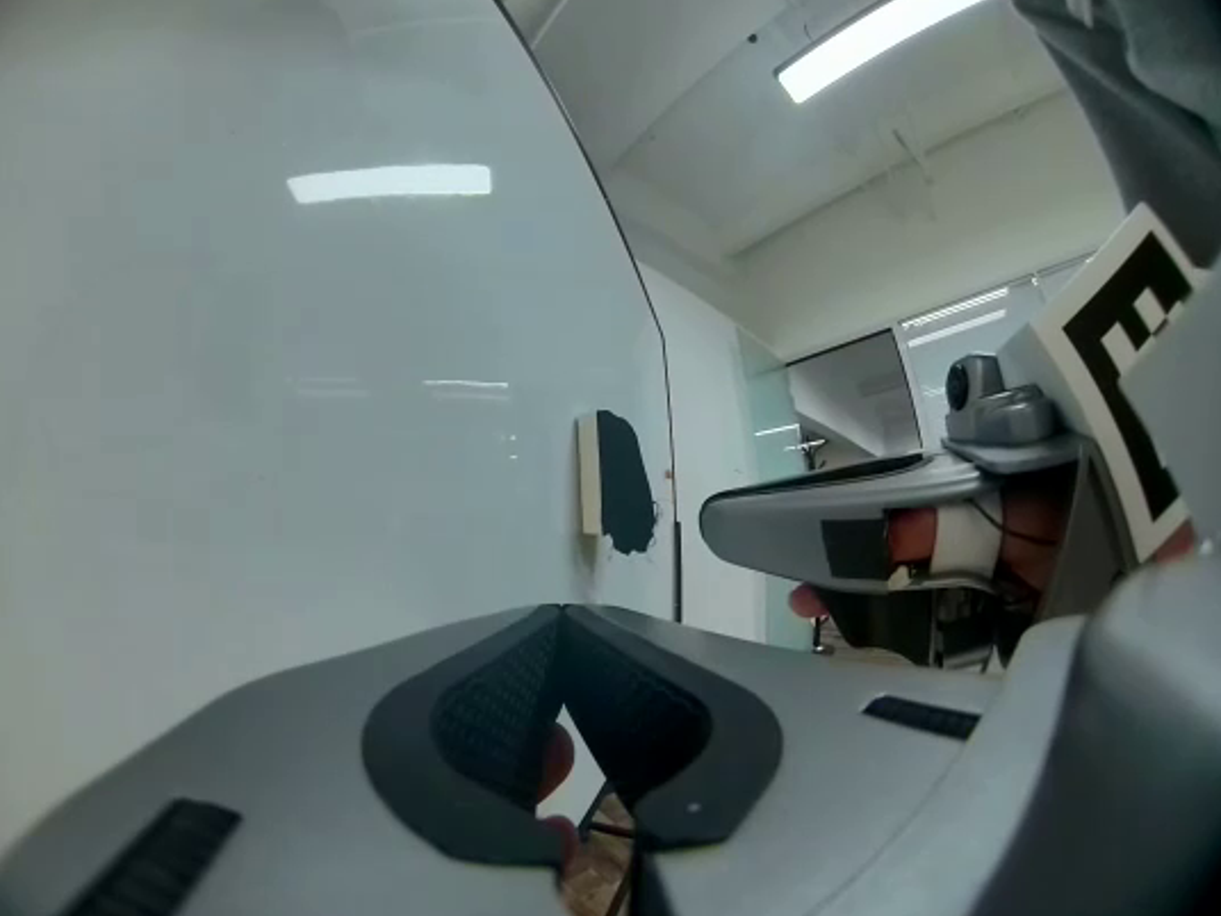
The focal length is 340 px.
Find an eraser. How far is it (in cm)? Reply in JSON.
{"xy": [618, 484], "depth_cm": 30.4}
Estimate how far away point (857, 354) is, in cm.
237.9
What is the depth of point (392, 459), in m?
0.132
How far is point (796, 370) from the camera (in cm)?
270.9
